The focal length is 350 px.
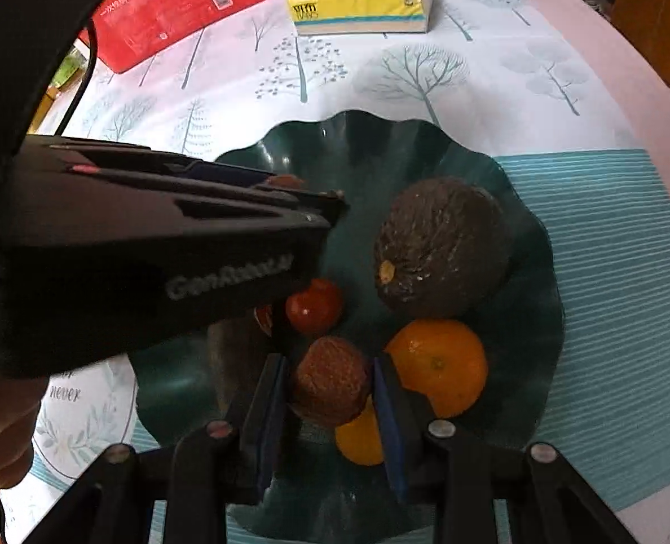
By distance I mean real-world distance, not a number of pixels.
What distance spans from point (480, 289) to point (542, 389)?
0.056m

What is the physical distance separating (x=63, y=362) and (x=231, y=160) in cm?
19.9

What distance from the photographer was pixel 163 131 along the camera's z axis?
288 millimetres

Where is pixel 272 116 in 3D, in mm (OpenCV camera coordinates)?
(-50, -125, 253)

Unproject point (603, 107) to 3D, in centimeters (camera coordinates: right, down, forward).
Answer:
(21.6, -13.1, 19.0)

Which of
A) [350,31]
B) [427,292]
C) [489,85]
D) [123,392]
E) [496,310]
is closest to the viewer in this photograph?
[427,292]

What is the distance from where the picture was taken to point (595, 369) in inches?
5.43

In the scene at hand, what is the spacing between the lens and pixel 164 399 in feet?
0.552

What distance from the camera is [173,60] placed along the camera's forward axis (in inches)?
13.85

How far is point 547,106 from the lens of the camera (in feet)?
0.658

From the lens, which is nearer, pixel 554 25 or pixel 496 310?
pixel 496 310

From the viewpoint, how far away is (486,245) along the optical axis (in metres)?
0.120

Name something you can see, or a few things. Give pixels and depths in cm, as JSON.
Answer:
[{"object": "orange tangerine", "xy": [439, 363], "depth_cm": 12.5}]

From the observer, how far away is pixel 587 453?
0.123m

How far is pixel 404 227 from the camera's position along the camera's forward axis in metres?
0.125

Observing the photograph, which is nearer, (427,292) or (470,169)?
(427,292)

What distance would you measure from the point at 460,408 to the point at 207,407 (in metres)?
0.130

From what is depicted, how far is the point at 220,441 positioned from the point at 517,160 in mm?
218
